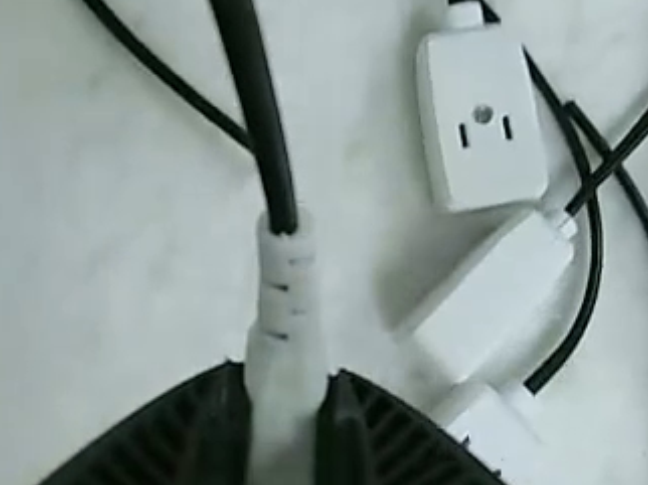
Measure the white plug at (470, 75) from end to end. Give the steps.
Real size ≈ 5.8 cm
Endpoints: (458, 3), (494, 203)
Size in the image = √((494 - 458)² + (203 - 3)²) = 203 px
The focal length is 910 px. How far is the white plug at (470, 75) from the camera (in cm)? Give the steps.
Depth = focal length × real size / size in the image = 910 × 5.8 / 203 = 26.0 cm
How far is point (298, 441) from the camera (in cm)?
12.6
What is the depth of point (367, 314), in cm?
26.5
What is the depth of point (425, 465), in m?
0.11
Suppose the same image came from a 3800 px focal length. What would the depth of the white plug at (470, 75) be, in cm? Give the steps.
Depth = focal length × real size / size in the image = 3800 × 5.8 / 203 = 108.6 cm
